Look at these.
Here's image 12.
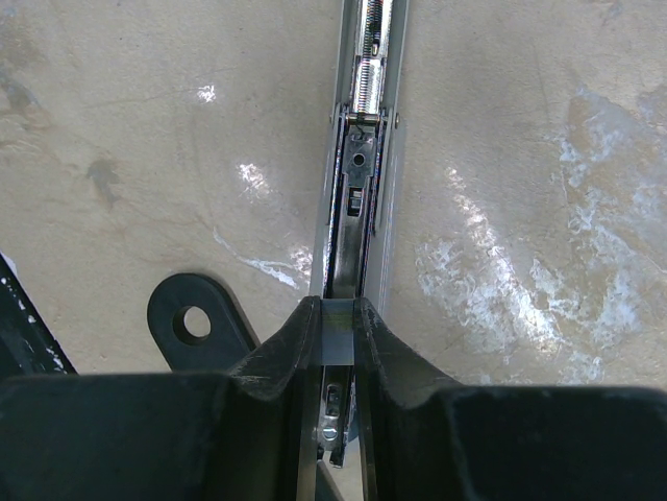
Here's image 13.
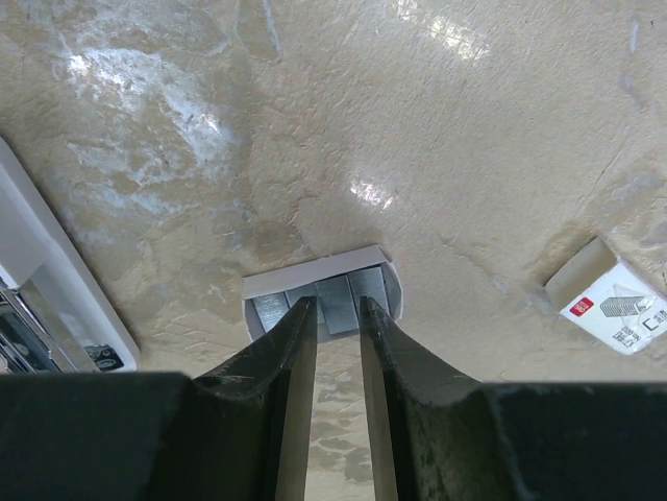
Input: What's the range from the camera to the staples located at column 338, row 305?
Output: 15.4 centimetres.
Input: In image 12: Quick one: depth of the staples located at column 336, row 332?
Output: 14.9 centimetres.
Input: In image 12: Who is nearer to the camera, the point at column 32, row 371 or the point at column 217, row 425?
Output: The point at column 217, row 425.
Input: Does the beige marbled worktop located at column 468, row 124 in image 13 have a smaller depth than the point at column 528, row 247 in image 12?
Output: Yes.
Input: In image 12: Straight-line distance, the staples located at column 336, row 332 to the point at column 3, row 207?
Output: 18.0 centimetres.
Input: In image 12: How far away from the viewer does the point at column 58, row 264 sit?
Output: 20.0 centimetres.
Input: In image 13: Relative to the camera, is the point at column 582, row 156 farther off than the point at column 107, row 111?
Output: Yes.
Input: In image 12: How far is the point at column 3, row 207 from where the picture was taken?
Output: 20.0 centimetres.
